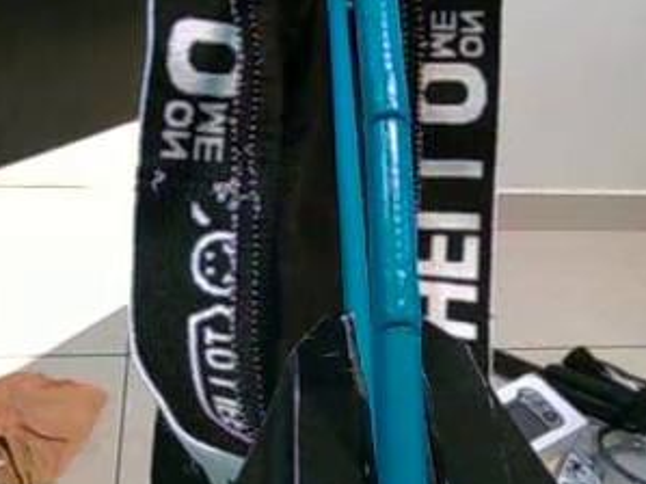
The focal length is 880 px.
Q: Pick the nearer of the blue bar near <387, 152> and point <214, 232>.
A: the blue bar near <387, 152>
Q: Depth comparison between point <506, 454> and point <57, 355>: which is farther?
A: point <57, 355>
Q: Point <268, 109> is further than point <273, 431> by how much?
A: 0.094 m
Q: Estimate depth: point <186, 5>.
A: 0.170 m
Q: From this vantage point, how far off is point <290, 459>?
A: 0.074 m
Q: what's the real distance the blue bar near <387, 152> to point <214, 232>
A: 0.095 m
